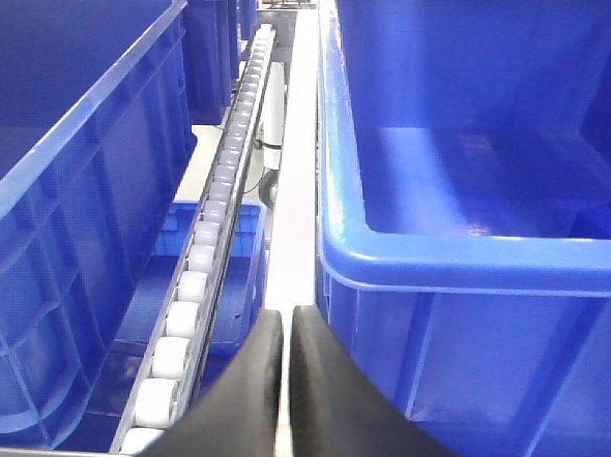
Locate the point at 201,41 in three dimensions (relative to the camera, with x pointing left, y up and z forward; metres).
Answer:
(0.119, 0.214, 0.575)

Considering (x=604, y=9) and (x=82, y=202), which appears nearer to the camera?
(x=82, y=202)

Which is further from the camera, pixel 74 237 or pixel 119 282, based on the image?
pixel 119 282

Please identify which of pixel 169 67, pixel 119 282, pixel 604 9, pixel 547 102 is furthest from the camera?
pixel 547 102

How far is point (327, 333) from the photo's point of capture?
102 millimetres

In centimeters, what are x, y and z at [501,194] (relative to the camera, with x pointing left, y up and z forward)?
(-19.9, 3.4, 52.6)

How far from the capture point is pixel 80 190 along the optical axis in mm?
310

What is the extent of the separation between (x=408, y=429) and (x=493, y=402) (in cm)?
21.3

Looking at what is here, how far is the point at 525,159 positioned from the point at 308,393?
0.567 meters

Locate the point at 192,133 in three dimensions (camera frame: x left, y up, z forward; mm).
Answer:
(135, 113, 601)

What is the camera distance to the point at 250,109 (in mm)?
603

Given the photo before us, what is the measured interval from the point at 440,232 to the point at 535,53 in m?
0.266

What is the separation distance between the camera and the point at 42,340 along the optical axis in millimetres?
284

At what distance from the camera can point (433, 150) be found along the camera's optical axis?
1.960 feet

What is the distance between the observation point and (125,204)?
1.326 ft

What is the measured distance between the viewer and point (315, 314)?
0.362ft

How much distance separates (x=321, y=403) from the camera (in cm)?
7.8

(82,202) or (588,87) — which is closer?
(82,202)

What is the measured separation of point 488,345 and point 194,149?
1.487ft

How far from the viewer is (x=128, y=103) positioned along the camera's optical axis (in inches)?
15.19

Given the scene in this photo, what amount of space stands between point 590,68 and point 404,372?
1.664ft

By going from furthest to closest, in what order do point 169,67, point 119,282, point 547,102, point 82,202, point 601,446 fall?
point 547,102 > point 169,67 > point 119,282 > point 82,202 > point 601,446

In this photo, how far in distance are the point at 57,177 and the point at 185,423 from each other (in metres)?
0.246
